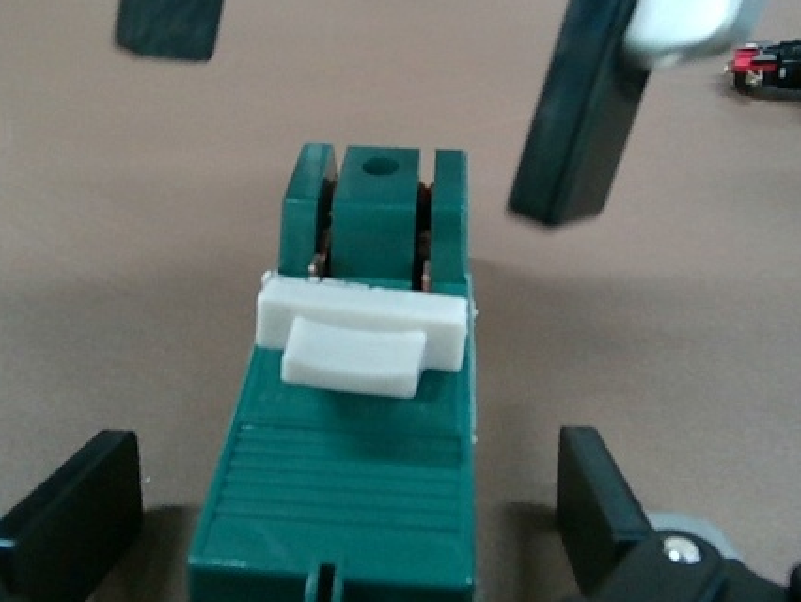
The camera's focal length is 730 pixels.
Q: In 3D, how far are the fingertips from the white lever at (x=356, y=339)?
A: 5.4 cm.
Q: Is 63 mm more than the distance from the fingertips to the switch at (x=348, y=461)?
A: yes
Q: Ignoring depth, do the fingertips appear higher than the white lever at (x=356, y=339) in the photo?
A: No.
